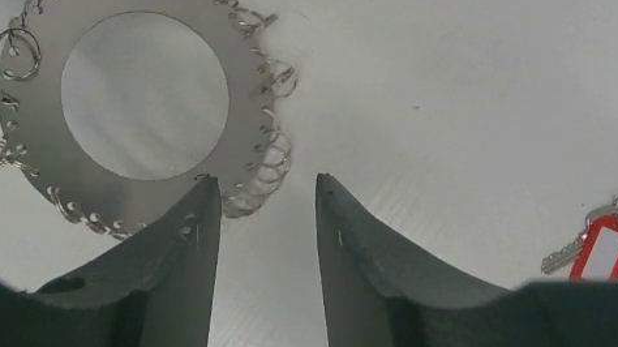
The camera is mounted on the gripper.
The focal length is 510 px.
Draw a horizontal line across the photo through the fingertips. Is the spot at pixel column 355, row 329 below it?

Yes.

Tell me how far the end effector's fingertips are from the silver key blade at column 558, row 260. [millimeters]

I'd put it at 206 millimeters.

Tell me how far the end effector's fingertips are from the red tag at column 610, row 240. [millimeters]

I'd put it at 224 millimeters.

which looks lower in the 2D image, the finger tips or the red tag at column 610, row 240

The red tag at column 610, row 240 is lower in the 2D image.

